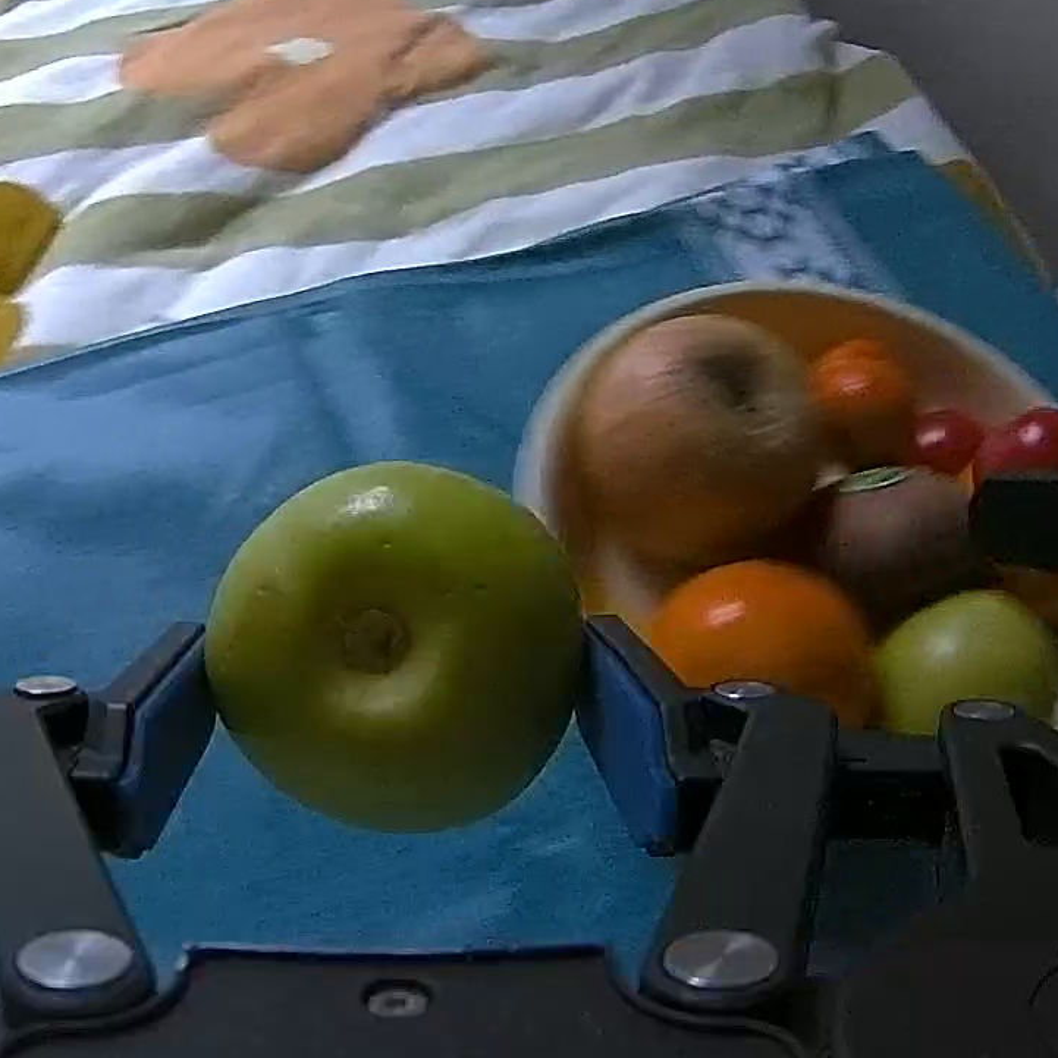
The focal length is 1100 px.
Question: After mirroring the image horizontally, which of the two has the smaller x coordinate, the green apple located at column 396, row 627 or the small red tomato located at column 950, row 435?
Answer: the small red tomato

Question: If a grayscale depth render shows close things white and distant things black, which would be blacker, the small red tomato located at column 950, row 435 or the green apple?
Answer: the small red tomato

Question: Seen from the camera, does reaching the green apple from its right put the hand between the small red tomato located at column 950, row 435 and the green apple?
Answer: yes

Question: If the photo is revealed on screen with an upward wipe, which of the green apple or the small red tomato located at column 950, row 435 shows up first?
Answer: the green apple

